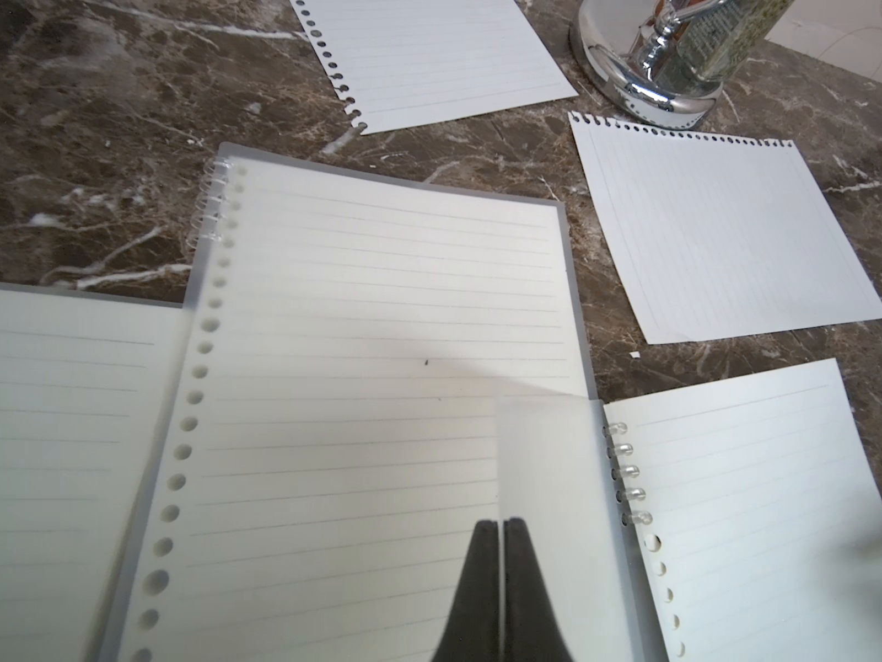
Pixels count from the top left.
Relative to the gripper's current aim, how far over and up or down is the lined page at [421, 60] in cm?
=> left 5.2, up 12.8
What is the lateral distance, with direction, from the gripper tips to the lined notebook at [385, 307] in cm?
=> left 5.4
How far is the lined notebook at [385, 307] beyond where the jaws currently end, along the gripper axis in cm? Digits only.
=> 10.4
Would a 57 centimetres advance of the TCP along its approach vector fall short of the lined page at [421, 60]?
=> No
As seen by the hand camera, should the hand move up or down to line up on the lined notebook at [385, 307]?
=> up
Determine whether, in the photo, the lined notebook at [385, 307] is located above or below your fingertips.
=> Above
